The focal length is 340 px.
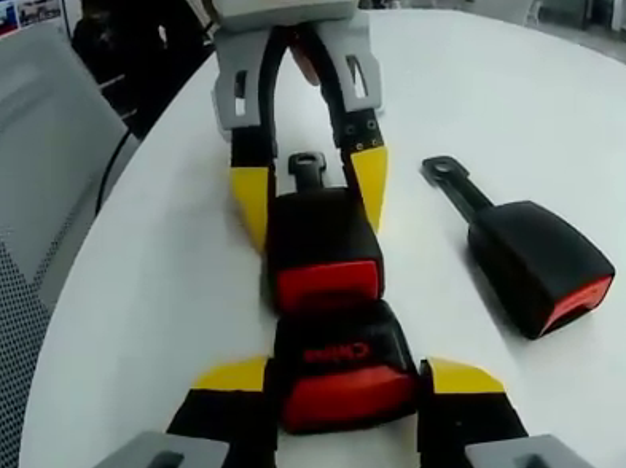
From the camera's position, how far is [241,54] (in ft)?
0.558

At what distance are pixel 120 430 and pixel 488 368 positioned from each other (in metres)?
0.167

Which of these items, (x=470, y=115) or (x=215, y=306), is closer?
(x=215, y=306)

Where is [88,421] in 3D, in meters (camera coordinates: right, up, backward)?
(-0.111, -0.092, -0.118)

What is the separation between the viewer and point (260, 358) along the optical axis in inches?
4.34

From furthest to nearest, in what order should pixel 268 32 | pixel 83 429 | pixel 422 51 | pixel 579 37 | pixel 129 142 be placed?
1. pixel 579 37
2. pixel 422 51
3. pixel 129 142
4. pixel 268 32
5. pixel 83 429

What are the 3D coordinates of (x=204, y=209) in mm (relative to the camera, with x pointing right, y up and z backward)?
(-79, 17, -237)

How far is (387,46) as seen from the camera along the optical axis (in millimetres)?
618

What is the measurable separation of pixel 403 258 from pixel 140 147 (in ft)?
1.073

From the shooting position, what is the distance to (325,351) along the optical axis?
0.115 meters

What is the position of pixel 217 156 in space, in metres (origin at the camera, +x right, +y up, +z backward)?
(-0.089, 0.071, -0.298)

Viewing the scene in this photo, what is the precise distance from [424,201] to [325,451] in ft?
0.539

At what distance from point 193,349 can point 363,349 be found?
8.6 cm

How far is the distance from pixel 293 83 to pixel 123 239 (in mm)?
339

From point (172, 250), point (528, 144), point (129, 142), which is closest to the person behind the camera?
point (172, 250)

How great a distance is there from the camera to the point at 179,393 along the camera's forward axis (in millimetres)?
132

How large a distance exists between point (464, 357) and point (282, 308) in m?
0.084

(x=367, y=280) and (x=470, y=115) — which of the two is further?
(x=470, y=115)

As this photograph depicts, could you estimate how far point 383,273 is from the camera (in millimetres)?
147

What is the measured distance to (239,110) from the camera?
17.7 cm

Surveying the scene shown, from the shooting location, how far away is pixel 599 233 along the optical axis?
168mm

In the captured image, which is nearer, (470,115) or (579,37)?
(470,115)

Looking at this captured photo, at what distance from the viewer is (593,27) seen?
325.9cm
